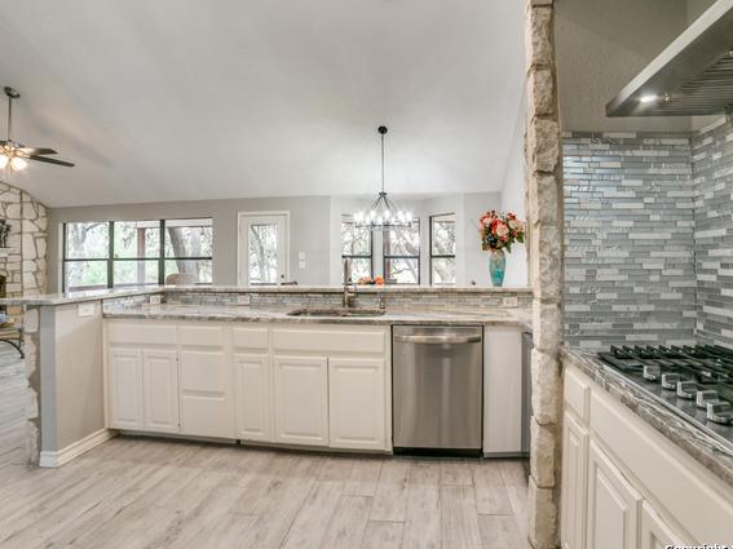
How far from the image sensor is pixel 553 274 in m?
1.64

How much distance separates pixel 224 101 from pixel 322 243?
2768 millimetres

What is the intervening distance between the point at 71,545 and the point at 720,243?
279 cm

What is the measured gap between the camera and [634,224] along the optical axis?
158 cm

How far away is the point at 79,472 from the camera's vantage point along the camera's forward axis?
2364mm

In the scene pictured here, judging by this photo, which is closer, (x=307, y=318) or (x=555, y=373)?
(x=555, y=373)

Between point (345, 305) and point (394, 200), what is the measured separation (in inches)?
172

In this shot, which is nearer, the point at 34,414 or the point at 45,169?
the point at 34,414

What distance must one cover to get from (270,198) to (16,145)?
11.0 ft

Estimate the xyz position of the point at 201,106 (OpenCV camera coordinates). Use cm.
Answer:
(-199, -202, 471)

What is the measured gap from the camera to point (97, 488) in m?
2.19

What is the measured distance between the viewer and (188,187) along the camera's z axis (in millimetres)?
6511

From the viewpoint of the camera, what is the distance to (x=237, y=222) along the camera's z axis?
6.86m

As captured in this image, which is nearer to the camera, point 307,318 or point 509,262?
point 307,318

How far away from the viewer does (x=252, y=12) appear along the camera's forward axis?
3567mm

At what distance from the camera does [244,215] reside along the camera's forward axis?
22.5 feet

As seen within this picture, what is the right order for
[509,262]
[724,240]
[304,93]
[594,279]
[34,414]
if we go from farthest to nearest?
1. [509,262]
2. [304,93]
3. [34,414]
4. [594,279]
5. [724,240]

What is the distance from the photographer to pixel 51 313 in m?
2.40

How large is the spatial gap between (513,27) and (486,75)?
0.57m

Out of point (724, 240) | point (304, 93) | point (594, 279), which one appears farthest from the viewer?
point (304, 93)

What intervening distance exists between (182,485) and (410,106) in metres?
4.24

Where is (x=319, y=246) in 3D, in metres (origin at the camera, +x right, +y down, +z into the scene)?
(-0.79, -0.49, 6.77)

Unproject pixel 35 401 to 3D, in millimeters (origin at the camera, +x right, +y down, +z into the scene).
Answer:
(-2028, 773, 2432)
